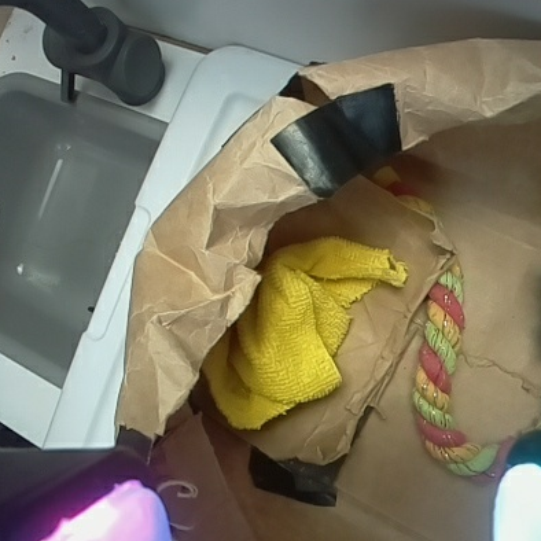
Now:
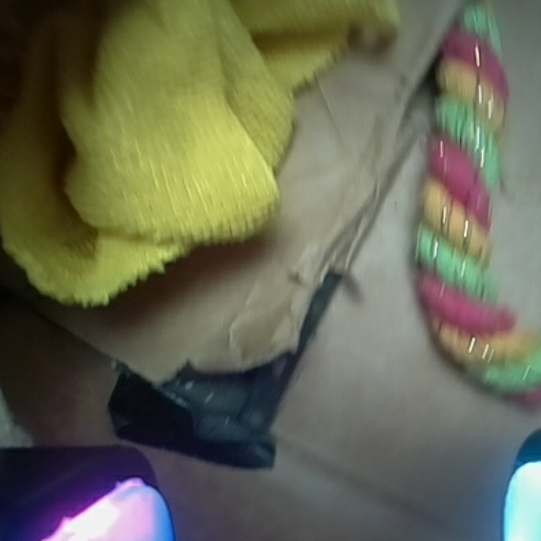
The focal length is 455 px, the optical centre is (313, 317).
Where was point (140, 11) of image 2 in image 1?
[278, 300]
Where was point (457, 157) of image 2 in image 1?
[433, 355]
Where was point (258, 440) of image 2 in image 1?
[327, 491]
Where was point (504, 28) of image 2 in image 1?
[471, 265]
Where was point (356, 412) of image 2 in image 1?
[381, 479]
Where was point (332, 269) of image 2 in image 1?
[369, 405]
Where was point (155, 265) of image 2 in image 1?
[281, 412]
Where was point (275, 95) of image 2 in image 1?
[339, 314]
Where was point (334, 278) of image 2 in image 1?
[370, 407]
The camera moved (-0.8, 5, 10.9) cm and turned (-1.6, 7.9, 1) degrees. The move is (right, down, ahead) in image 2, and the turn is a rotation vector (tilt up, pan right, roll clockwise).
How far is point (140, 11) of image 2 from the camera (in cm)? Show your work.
In image 1: (278, 300)
Lens distortion: too large to triangulate
Depth by eye ~ 8.7 cm
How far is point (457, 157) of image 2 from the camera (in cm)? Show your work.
In image 1: (433, 355)
Lens distortion: small
Without the rotation = (433, 355) rotated by (1.6, -7.9, -1) degrees = (368, 340)
Shift in y = 340 - 157 = 183 px
Pixels from centre = 340 - 317 = 23 px
Depth = (focal length * move down - pixels from centre * move ahead) / shift = (455 * 5 - 23 * 10.9) / 183 = (2275 - 250.7) / 183 = 2024.3 / 183 = 11.1 cm
